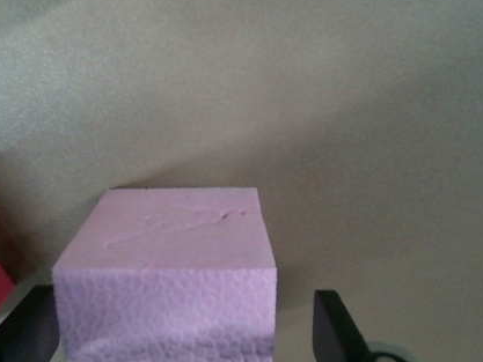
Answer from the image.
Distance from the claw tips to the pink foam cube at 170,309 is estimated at 1.8 in.
